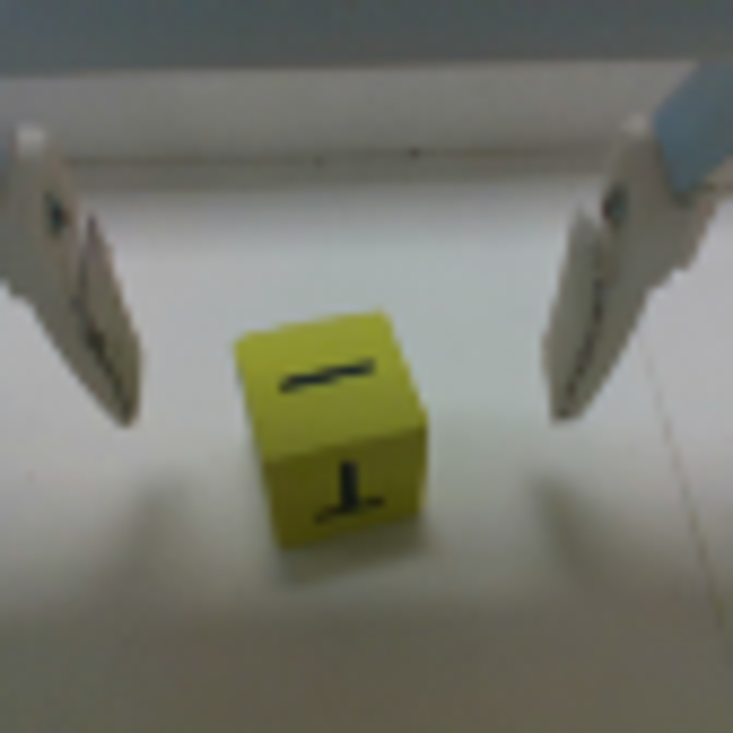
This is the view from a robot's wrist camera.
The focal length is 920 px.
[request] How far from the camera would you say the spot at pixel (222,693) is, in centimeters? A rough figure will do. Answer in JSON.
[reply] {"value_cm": 19}
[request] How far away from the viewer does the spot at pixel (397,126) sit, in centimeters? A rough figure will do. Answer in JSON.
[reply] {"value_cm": 28}
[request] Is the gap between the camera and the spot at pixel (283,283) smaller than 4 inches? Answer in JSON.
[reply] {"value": false}
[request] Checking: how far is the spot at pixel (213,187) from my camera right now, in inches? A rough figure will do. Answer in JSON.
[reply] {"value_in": 11}
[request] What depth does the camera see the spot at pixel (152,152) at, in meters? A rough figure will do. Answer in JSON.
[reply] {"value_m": 0.29}
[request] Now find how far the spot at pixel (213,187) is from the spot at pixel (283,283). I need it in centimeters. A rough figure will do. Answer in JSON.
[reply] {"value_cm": 5}
